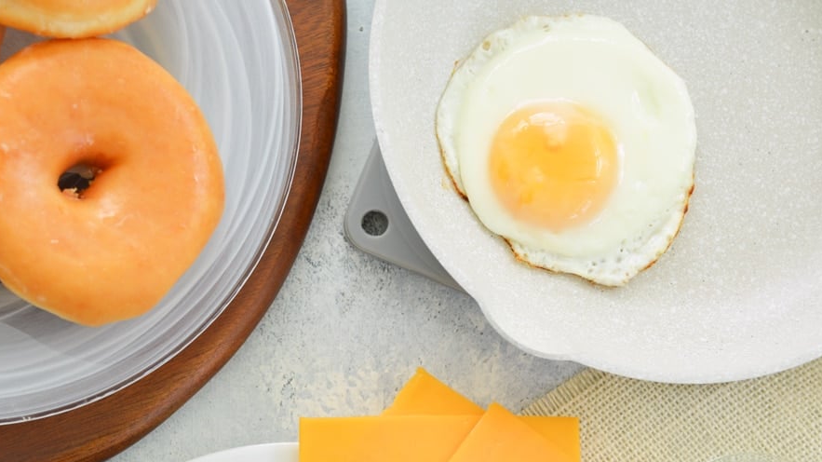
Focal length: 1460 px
**Question:** Any idea how wide the runny egg yolk at pixel (x=553, y=164) is?
[A] 1.7 in
[B] 3.6 in
**Answer:** A

**Question:** Grasp planning: width of the fried egg at pixel (x=571, y=145)?
[A] 0.8 in
[B] 3.7 in
[C] 1.8 in
**Answer:** B

